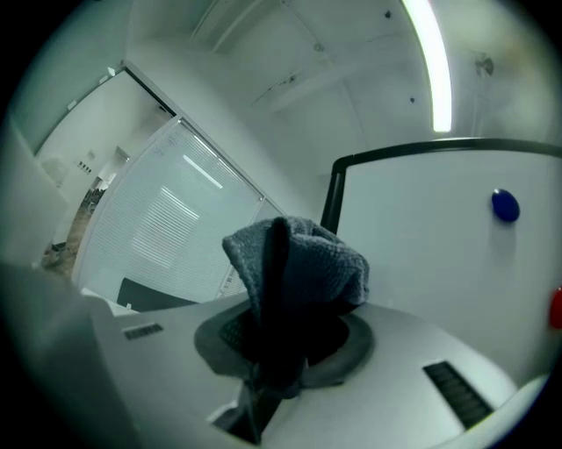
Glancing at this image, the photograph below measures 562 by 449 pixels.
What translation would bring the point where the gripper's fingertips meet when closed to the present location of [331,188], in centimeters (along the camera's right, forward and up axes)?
(6.2, 4.6, 9.6)

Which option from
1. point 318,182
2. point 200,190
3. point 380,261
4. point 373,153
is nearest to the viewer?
point 380,261

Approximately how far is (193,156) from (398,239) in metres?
1.463

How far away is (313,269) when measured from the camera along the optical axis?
0.225 ft

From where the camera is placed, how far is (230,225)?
53.14 inches

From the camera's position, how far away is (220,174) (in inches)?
48.41

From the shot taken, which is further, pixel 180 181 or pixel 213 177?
pixel 213 177

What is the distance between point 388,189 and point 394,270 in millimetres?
76

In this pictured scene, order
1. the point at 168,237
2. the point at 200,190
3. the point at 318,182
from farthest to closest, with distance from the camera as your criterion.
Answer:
1. the point at 318,182
2. the point at 200,190
3. the point at 168,237

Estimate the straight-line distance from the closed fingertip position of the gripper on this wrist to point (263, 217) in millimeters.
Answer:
1602

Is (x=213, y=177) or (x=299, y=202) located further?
(x=299, y=202)

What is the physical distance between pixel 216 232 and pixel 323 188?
2.240m

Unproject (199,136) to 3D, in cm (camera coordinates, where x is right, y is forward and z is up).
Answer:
(-83.5, 101.1, 84.7)

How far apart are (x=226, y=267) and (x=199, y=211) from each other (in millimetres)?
640

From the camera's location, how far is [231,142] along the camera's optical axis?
4.153 ft

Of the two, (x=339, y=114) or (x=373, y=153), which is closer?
(x=373, y=153)

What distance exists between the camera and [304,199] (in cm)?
230.1

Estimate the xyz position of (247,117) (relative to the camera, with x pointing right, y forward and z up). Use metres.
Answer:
(-0.490, 1.370, 1.332)

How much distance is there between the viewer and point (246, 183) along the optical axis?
1.465 m

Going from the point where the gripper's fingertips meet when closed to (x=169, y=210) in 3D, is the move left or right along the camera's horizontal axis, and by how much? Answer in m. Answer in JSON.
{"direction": "left", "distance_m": 0.978}

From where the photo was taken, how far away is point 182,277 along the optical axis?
0.975 meters

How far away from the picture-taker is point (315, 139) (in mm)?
2015

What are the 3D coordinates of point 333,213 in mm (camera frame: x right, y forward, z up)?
(49, 133, 11)

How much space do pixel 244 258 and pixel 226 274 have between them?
149.0 centimetres

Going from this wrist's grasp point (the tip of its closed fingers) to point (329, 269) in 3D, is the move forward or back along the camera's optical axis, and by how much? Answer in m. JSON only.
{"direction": "back", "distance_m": 0.039}

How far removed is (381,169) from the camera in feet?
0.403

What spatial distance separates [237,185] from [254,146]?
1.854ft
